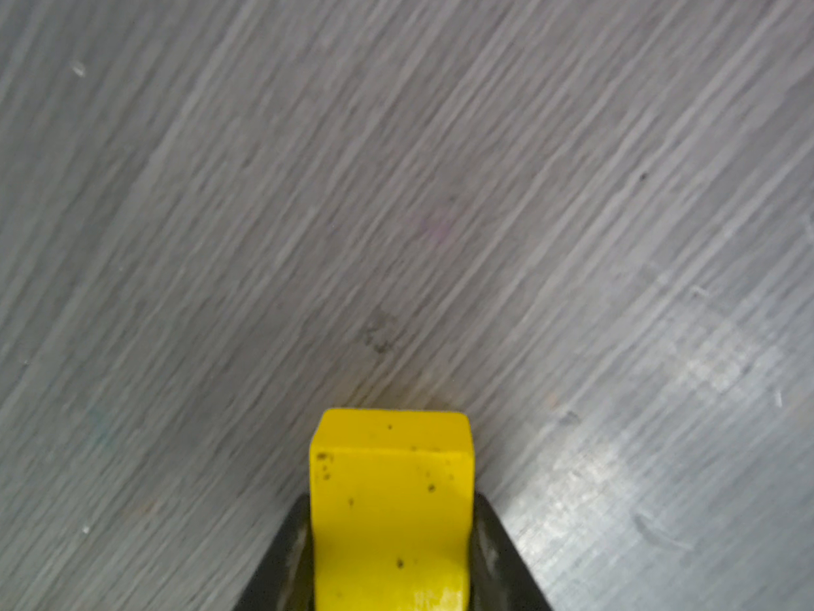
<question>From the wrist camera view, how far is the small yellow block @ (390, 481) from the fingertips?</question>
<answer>about 2.3 cm</answer>
